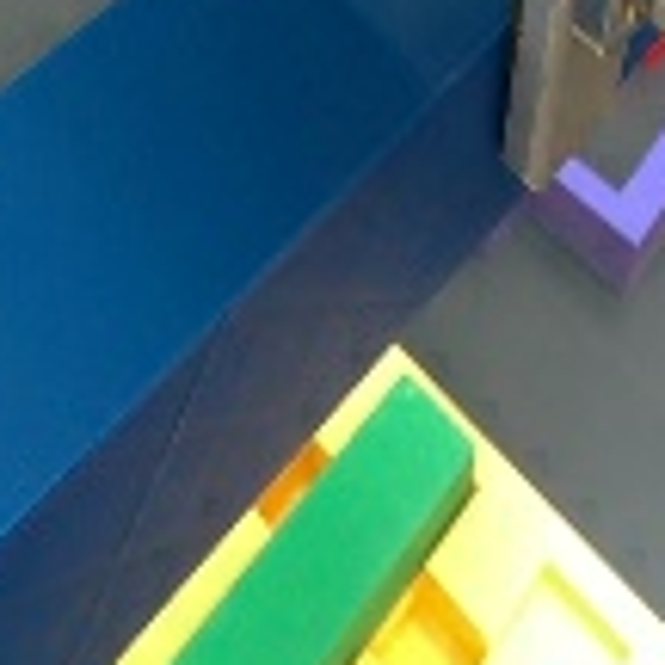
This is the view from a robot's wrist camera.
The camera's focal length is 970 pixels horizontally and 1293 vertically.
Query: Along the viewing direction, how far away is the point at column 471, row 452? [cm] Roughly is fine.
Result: Approx. 36 centimeters
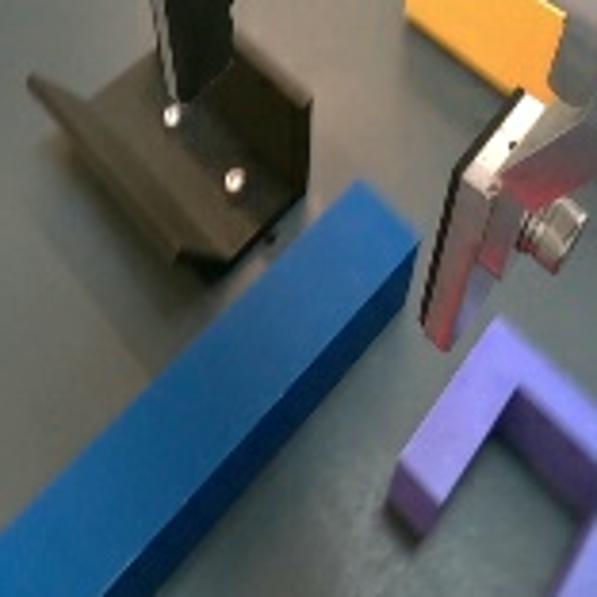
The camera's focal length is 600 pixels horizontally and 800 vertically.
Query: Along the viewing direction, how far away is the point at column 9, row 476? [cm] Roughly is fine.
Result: Approx. 25 centimeters
